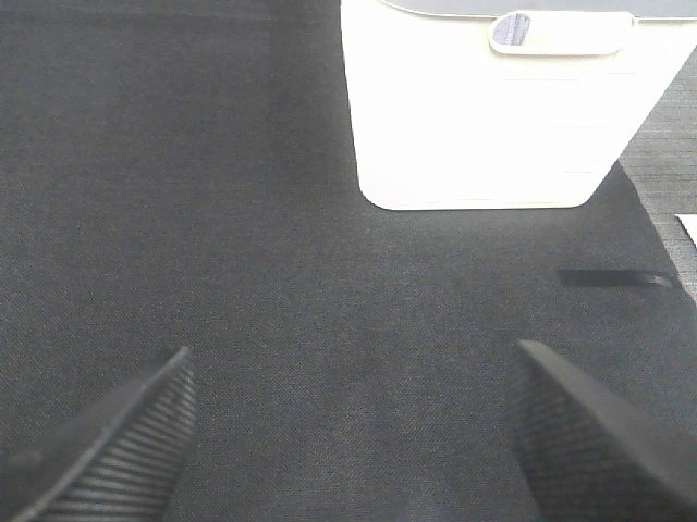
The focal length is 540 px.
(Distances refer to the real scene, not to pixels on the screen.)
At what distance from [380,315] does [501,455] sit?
4.80 inches

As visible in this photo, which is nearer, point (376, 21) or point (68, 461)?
point (68, 461)

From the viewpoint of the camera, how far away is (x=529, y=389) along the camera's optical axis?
4.12 inches

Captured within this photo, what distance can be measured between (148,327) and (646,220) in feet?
1.37

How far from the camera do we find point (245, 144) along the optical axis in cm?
51.9

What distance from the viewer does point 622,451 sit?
0.08 meters

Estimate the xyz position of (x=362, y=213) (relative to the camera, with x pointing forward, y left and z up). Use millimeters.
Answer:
(469, -12, 25)

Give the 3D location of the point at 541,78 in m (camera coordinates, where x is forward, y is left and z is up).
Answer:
(0.357, -0.126, 0.106)

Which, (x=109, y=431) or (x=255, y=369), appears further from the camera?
(x=255, y=369)

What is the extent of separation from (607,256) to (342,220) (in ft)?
0.72

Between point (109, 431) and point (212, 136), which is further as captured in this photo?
point (212, 136)

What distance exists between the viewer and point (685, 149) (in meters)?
1.31

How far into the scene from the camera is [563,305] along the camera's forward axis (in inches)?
16.43

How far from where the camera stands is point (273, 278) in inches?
16.49

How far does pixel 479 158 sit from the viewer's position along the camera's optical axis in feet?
1.37

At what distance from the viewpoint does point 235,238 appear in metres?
0.44

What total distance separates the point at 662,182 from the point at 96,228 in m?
1.21

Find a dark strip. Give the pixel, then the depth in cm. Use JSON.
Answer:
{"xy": [610, 277], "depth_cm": 43.6}
